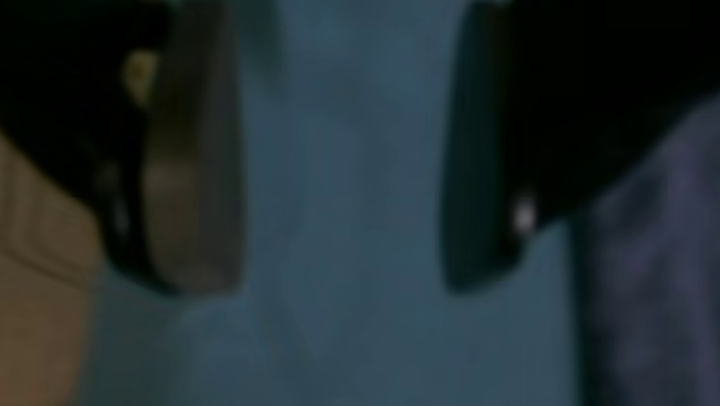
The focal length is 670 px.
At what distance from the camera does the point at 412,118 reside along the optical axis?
0.168 meters

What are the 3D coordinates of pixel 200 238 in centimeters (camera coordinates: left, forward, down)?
(2.0, 8.1, 0.5)

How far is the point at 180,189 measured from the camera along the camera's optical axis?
3.04 inches

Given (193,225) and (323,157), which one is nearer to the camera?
(193,225)

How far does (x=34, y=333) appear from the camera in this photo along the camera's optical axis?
2.787ft

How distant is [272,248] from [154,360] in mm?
31

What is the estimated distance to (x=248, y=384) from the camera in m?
0.126

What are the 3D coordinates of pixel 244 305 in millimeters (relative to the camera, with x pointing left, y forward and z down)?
(23, 132, 21)

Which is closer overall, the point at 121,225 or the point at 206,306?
the point at 121,225

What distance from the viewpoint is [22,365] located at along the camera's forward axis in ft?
2.737

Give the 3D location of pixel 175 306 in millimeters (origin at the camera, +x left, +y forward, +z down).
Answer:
(36, 127, 20)

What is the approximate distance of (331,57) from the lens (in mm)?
161

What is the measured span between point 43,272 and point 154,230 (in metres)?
0.889

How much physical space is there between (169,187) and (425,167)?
98 millimetres

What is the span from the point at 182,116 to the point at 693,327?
161 millimetres

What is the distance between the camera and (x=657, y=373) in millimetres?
176

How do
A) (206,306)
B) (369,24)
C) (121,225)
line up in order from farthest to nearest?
(369,24) > (206,306) > (121,225)

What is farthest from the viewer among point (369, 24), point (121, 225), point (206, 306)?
point (369, 24)

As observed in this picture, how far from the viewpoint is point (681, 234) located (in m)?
0.198

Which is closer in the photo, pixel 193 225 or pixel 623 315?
pixel 193 225

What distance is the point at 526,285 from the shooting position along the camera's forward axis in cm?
16.9

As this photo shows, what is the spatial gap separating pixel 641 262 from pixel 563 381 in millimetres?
45

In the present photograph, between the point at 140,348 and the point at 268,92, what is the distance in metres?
0.061
